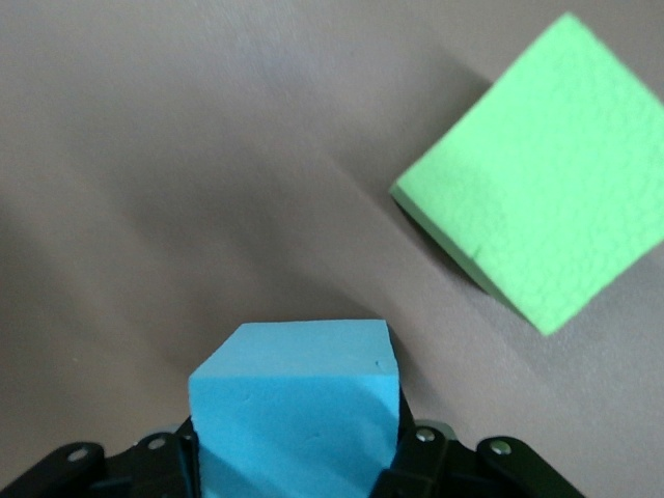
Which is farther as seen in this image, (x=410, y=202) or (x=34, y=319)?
(x=34, y=319)

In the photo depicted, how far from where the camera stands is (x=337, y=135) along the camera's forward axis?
167 millimetres

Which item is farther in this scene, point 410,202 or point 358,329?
point 358,329

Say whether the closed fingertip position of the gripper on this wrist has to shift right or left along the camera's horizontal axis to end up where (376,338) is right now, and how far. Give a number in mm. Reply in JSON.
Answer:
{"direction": "right", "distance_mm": 25}

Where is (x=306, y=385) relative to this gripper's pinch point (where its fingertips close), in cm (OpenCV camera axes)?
(0.3, -2.3, -5.6)

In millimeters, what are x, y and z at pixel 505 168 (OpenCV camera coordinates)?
(44, -21, 103)

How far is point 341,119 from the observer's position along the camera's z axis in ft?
0.545

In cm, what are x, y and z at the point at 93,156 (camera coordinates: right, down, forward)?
(-11.0, -4.3, 18.2)

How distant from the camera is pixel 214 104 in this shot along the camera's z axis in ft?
0.567

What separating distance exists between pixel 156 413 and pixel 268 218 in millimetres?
106

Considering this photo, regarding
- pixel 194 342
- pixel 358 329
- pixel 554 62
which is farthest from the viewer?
pixel 194 342

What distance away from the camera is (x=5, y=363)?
0.196m

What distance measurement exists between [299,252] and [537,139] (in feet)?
0.333

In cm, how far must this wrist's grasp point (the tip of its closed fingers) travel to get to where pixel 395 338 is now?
4.3

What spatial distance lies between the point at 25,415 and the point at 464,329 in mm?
214

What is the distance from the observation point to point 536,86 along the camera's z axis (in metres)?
0.102

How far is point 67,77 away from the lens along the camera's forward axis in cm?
18.1

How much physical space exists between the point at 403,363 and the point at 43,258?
0.174 m

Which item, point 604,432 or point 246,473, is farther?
point 604,432

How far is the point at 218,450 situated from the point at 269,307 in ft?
0.232

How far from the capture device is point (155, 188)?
179 millimetres

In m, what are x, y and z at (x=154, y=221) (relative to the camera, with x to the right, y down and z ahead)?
(-0.081, -0.013, 0.180)

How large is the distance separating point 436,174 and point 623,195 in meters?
0.046

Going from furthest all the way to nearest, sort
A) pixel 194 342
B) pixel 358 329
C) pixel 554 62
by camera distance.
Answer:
pixel 194 342 > pixel 358 329 > pixel 554 62

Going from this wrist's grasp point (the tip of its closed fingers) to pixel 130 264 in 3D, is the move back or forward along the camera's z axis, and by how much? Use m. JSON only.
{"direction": "forward", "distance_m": 0.019}

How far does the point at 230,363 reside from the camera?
119 millimetres

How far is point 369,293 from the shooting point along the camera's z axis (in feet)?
0.555
